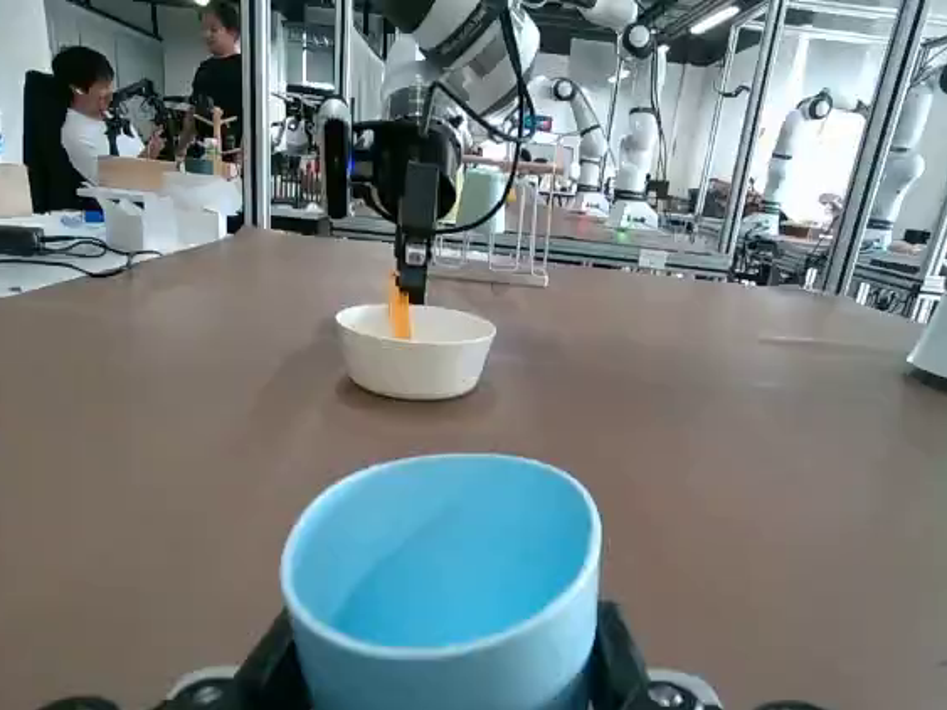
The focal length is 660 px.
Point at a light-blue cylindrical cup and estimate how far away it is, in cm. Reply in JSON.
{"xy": [439, 576], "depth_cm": 17.4}
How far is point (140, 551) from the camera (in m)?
0.263
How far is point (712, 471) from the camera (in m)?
0.401
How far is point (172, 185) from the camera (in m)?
1.148
